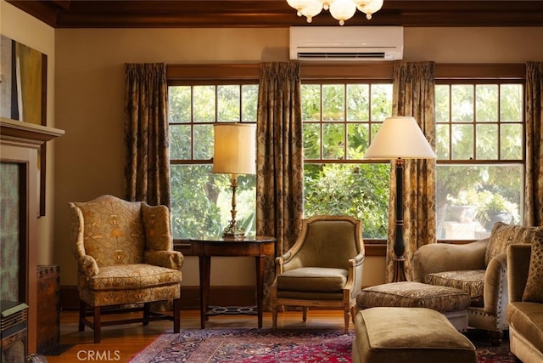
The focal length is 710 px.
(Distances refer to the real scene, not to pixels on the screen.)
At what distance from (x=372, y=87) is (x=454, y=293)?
8.72 feet

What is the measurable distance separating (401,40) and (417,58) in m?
0.27

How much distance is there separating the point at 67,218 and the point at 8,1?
84.8 inches

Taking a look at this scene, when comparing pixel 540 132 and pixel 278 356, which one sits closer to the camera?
pixel 278 356

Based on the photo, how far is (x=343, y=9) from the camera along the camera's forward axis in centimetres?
423

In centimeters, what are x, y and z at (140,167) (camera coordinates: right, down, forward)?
(-127, -14, 691)

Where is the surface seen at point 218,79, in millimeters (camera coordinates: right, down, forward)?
(-519, -996, 6980)

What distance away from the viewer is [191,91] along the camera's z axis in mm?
7074

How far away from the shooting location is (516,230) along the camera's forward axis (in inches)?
218

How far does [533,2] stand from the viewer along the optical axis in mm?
6723

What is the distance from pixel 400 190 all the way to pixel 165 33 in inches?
111

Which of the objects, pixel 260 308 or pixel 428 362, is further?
pixel 260 308

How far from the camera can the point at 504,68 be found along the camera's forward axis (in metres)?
6.84

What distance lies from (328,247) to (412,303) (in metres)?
1.55

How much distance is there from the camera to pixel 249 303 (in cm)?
696

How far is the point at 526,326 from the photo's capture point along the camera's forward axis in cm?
395

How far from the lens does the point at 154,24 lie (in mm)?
6973

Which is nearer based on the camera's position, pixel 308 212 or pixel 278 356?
pixel 278 356

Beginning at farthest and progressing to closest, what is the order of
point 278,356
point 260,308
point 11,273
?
point 260,308
point 278,356
point 11,273

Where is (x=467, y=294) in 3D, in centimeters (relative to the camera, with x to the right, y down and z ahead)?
(139, 80, 507)

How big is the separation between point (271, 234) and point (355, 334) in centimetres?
277

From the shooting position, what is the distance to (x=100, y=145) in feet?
23.1

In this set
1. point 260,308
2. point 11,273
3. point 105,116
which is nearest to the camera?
point 11,273
